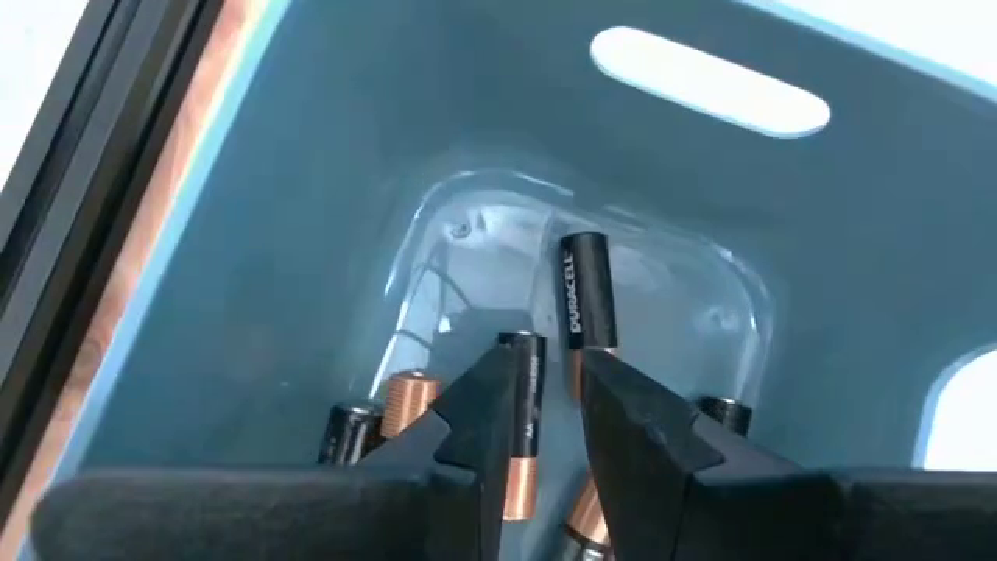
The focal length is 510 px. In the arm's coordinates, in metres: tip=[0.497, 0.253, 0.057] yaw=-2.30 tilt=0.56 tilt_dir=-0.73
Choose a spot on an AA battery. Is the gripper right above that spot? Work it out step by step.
AA battery: pixel (413, 388)
Where the gripper would land: (544, 377)
Error right in the picture: about -0.031 m
Error up in the picture: about -0.002 m
Picture right, in the arm's axes = (cos(yaw), sin(yaw)) = (cos(-2.30), sin(-2.30)) = (-0.666, -0.746)
Picture up, in the arm's axes = (-sin(yaw), cos(yaw)) = (0.746, -0.666)
Move = error right * picture right + error up * picture up = -0.031 * (-0.666, -0.746) + (-0.002) * (0.746, -0.666) = (0.019, 0.024) m
New position = tip + move = (0.497, 0.253) + (0.019, 0.024) = (0.516, 0.277) m
Distance to move = sqrt(0.019^2 + 0.024^2) = 0.031 m
Lined up (within 0.02 m)? 0.031 >= 0.02, so no
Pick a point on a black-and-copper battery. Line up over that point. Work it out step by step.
Black-and-copper battery: pixel (527, 426)
Where the gripper would land: (544, 377)
Error right in the picture: about -0.004 m
Error up in the picture: about -0.010 m
Picture right, in the arm's axes = (cos(yaw), sin(yaw)) = (cos(-2.30), sin(-2.30)) = (-0.666, -0.746)
Picture up, in the arm's axes = (-sin(yaw), cos(yaw)) = (0.746, -0.666)
Move = error right * picture right + error up * picture up = -0.004 * (-0.666, -0.746) + (-0.010) * (0.746, -0.666) = (-0.005, 0.010) m
New position = tip + move = (0.497, 0.253) + (-0.005, 0.010) = (0.492, 0.263) m
Distance to move = sqrt((-0.005)^2 + 0.010^2) = 0.011 m
Lined up before moving (within 0.02 m)? 0.011 < 0.02, so yes
